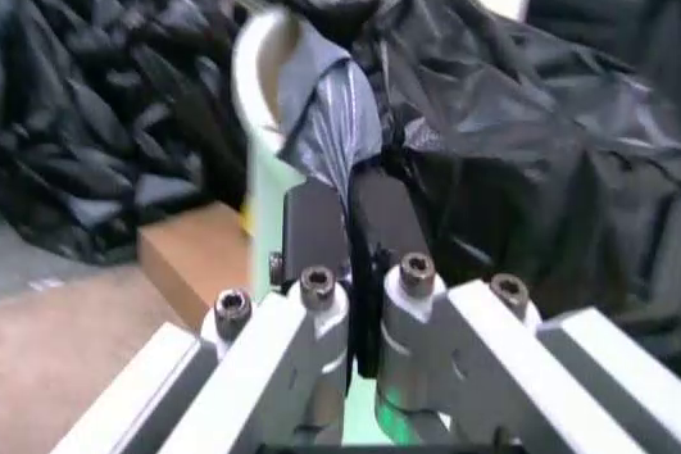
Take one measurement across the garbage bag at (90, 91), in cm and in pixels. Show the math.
True size ≈ 41.4 cm
Edge pixels: (5, 85), (230, 102)
Size in pixels = √((230 − 5)² + (102 − 85)²) = 226 px
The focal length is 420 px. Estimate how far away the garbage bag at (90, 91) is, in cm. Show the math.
Depth = focal length × true size / size in pixels = 420 × 41.4 / 226 = 76.9 cm
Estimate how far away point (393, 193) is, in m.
0.121
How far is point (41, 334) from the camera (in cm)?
57.7
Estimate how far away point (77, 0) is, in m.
0.837
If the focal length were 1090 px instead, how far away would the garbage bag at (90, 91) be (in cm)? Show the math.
Depth = focal length × true size / size in pixels = 1090 × 41.4 / 226 = 199.7 cm
